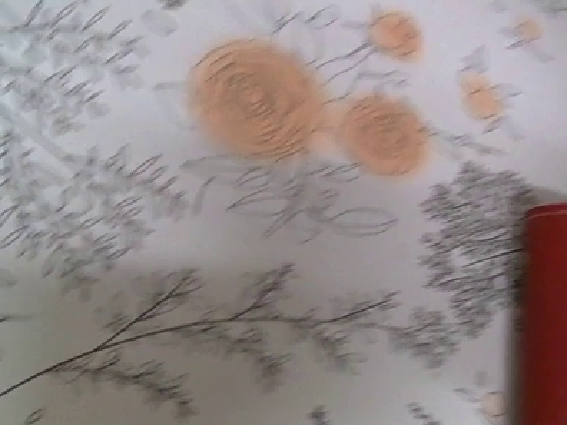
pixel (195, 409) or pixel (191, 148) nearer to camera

Pixel (195, 409).

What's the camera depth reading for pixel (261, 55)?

0.178 m.

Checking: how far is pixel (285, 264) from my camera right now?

0.159 m.

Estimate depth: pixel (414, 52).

0.194 m.

